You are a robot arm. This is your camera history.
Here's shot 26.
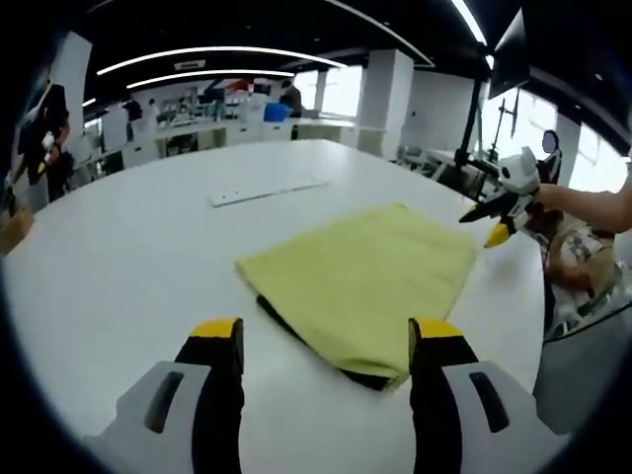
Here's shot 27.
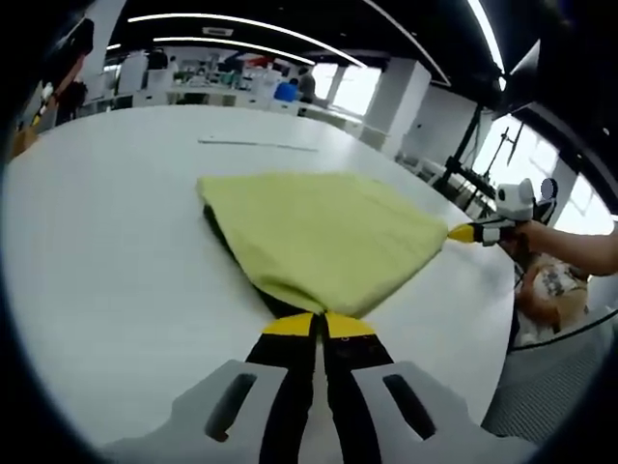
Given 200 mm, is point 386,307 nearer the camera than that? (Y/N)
Y
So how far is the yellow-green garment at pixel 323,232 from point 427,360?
~163 mm
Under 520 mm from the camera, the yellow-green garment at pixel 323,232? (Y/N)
Y
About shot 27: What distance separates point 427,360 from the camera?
~131 mm
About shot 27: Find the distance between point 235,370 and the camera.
~58 mm
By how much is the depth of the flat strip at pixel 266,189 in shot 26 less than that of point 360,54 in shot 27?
3201 mm
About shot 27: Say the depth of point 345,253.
~195 mm
